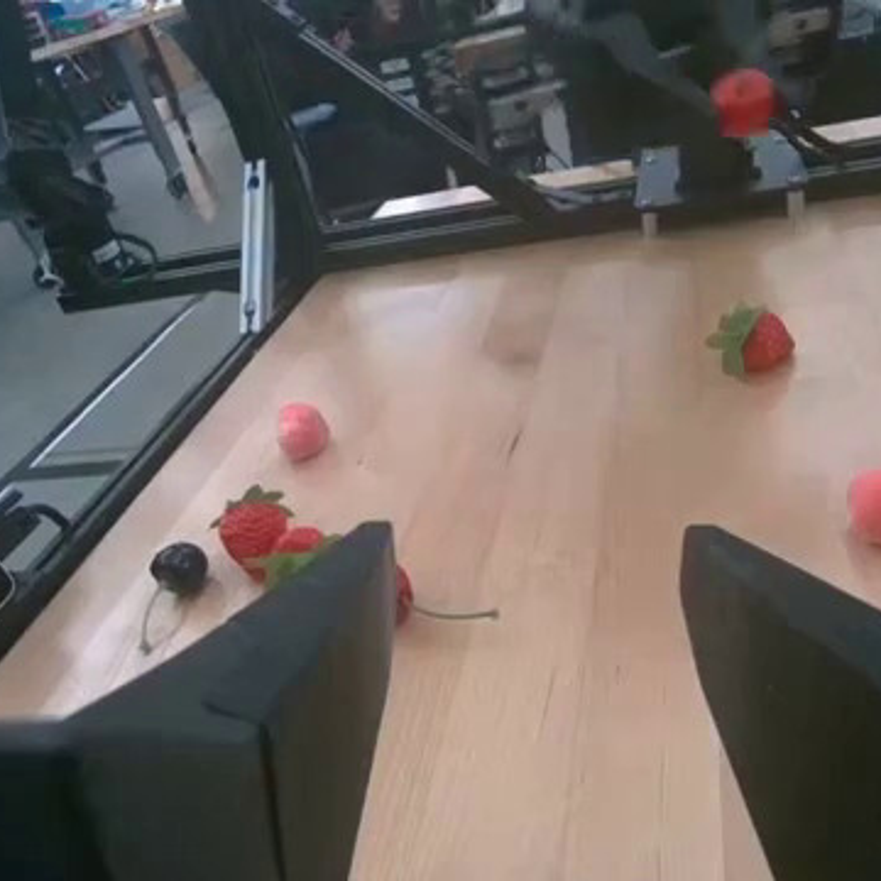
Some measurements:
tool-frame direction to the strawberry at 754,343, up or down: Down.
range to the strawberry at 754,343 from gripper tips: 348 mm.
